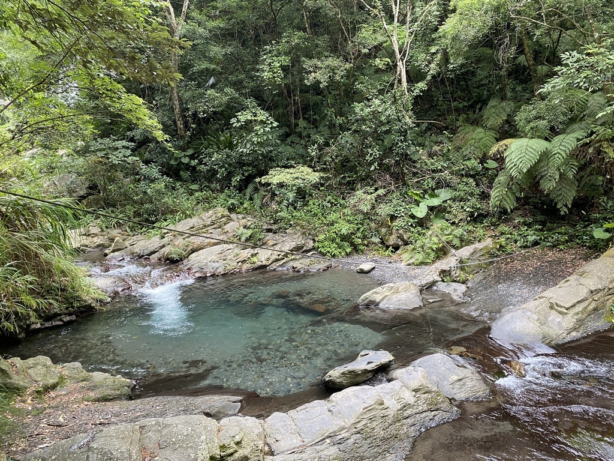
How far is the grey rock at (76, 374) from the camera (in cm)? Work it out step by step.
Edge pixels: (63, 378), (87, 371)
Physical size: about 27.0 cm
Size in pixels = sqrt((87 - 63)^2 + (378 - 371)^2) = 25 px
Focal length: about 320 px
Distance = focal length * physical size / size in pixels = 320 * 27.0 / 25 = 345.6 cm
